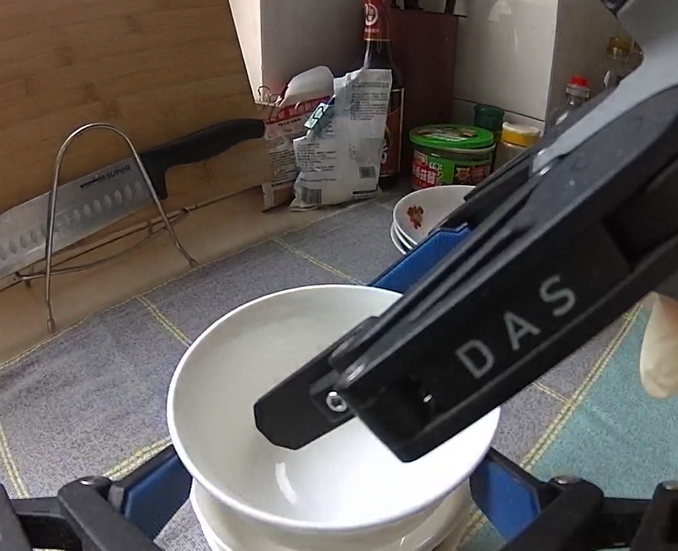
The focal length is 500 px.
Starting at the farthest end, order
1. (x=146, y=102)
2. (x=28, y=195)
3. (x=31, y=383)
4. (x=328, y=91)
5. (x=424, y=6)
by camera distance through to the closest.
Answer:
(x=424, y=6)
(x=328, y=91)
(x=146, y=102)
(x=28, y=195)
(x=31, y=383)

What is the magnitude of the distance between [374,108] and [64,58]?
0.335 metres

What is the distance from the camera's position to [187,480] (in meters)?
0.127

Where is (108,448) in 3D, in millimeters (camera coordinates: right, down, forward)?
(-138, 100, 260)

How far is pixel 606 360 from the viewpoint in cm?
34.1

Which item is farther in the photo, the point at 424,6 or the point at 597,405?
the point at 424,6

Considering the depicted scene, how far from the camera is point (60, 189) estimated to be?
0.350 metres

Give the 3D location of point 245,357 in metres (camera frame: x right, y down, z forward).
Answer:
(-0.035, 0.030, 0.182)

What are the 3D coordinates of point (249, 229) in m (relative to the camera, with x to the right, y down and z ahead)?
(-0.093, -0.049, 0.516)

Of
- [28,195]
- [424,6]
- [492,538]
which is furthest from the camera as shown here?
[424,6]

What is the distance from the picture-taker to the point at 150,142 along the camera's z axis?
1.357 ft

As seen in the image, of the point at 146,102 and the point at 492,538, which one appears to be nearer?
the point at 492,538

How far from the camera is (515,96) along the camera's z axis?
23.91 inches

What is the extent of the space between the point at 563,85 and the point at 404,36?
0.715ft

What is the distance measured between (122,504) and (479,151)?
0.540m

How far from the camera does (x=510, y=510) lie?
0.354 feet

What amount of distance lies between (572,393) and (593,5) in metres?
0.554

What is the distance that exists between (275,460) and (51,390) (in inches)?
8.71

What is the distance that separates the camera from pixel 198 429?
0.148 meters

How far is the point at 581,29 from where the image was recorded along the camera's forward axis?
55.2 centimetres

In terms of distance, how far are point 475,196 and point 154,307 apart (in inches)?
11.67

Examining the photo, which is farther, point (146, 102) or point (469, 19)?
point (469, 19)

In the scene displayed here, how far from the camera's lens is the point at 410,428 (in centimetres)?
7.3
